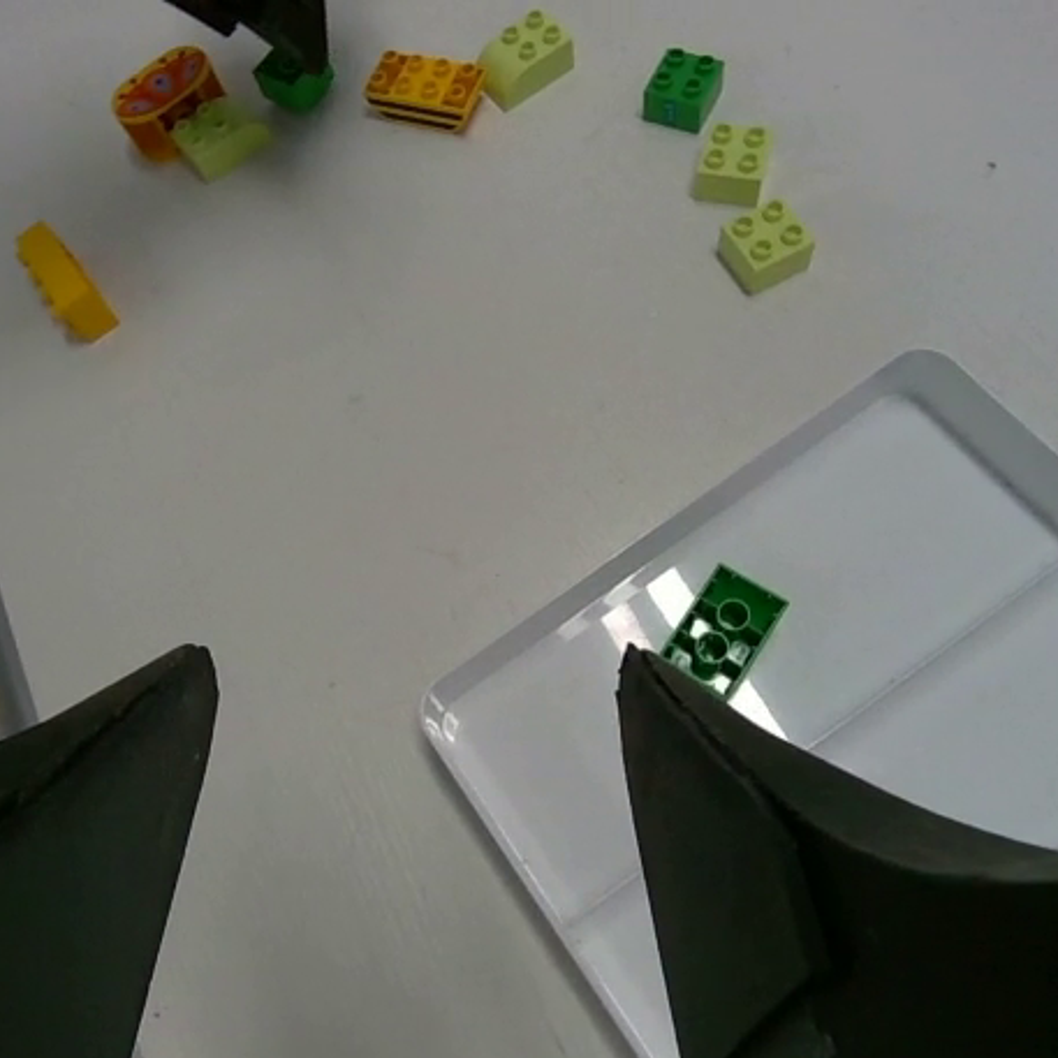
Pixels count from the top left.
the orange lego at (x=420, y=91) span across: 3.6 cm
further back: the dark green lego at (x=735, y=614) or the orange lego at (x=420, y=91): The orange lego
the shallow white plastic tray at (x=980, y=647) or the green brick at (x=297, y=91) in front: The shallow white plastic tray
